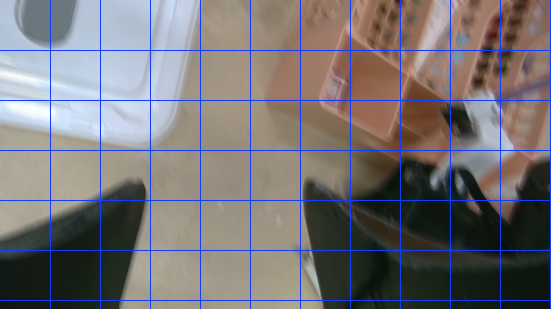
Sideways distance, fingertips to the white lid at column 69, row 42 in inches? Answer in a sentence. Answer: The lateral shift required before the jaws line up with the white lid at column 69, row 42 is 4.7 inches left.
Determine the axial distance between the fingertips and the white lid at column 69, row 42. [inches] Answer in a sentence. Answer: Counting only the direction the gripper points, the white lid at column 69, row 42 is ahead of the jaw tips by 5.0 inches.
